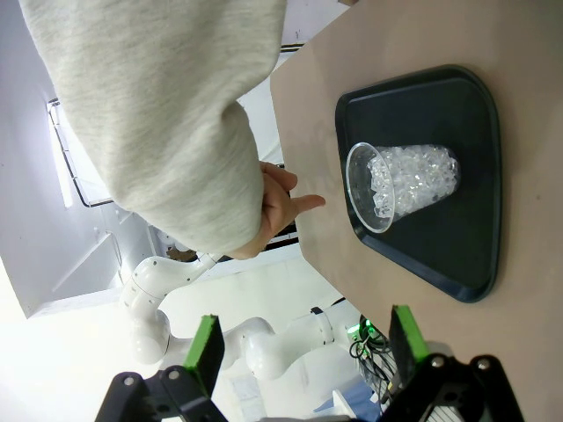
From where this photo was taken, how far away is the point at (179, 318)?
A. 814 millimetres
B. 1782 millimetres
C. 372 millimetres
B
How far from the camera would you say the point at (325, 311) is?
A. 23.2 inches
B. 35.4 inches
B
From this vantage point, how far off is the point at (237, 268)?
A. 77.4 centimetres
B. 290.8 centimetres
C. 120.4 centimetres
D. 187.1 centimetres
D
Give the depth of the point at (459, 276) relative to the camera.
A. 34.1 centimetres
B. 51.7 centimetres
A
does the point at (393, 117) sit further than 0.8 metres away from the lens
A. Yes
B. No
B
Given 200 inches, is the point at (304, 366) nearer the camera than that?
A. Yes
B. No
A
